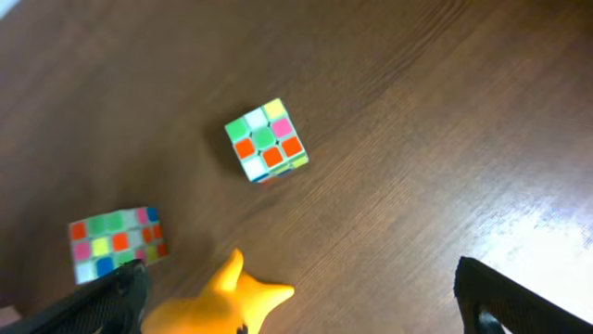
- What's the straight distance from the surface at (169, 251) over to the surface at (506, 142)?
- Roughly 36.8cm.
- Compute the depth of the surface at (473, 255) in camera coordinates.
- Maybe 29.1cm.
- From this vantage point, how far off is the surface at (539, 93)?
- Approximately 30.5cm.
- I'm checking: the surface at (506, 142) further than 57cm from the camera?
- no
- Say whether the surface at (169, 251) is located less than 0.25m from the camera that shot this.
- no
